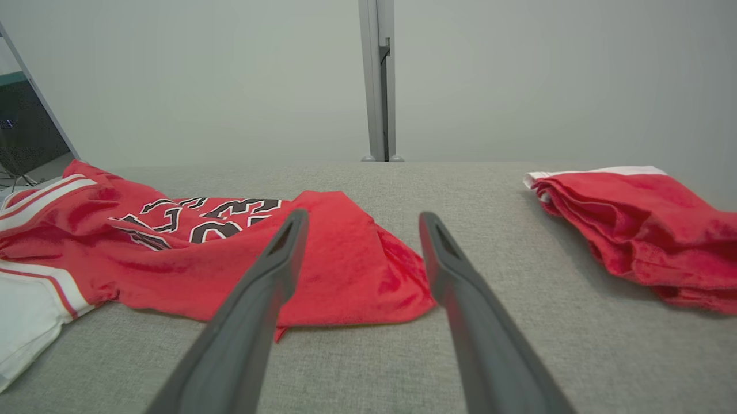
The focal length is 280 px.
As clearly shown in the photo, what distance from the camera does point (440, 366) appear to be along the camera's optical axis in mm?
157

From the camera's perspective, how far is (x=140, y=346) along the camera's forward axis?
17.8 centimetres

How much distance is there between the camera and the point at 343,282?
189 mm

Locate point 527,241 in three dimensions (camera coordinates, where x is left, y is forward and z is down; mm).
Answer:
(-133, 235, 32)

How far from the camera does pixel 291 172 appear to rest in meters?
0.396

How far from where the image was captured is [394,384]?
0.496 ft

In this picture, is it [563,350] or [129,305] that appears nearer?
[563,350]

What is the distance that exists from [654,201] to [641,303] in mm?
101

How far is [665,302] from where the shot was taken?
176mm

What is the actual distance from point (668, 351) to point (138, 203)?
1.473ft

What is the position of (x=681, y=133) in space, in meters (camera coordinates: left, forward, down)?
(-0.645, 0.548, -0.144)

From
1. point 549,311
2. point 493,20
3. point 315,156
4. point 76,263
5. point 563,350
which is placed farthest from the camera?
point 315,156

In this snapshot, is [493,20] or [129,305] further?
[493,20]

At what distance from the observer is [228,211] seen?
0.938ft

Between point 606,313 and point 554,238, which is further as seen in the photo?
point 554,238

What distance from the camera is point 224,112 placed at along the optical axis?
2.346ft

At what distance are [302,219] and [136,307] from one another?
18.7cm

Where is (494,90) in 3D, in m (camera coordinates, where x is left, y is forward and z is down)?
(-0.262, 0.583, -0.235)

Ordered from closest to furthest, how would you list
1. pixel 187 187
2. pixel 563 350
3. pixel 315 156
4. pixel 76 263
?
pixel 563 350 < pixel 76 263 < pixel 187 187 < pixel 315 156

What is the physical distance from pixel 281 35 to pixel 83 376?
63.9 centimetres

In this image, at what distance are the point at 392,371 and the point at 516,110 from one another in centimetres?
60.6

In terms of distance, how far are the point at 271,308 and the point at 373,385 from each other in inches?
4.36

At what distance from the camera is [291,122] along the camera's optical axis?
0.698 m
